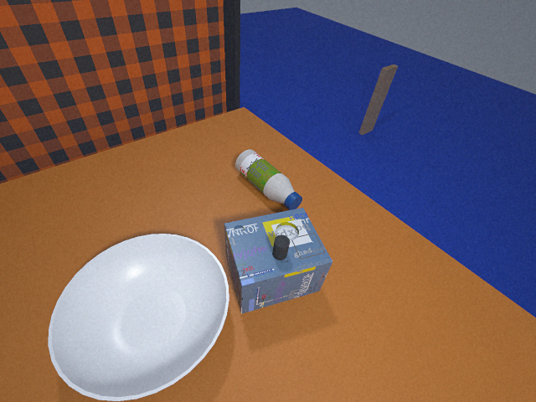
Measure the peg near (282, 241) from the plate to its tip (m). 0.026 meters
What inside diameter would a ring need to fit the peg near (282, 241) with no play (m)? 0.018 meters
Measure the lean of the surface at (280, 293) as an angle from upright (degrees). 0 deg
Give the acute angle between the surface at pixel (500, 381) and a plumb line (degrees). 90 deg
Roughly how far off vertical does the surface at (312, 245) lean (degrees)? 90 deg
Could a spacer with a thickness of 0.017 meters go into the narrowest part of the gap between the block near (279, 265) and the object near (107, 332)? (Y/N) N
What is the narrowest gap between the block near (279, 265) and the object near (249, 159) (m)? 0.047 meters
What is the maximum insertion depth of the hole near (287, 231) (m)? 0.006 meters
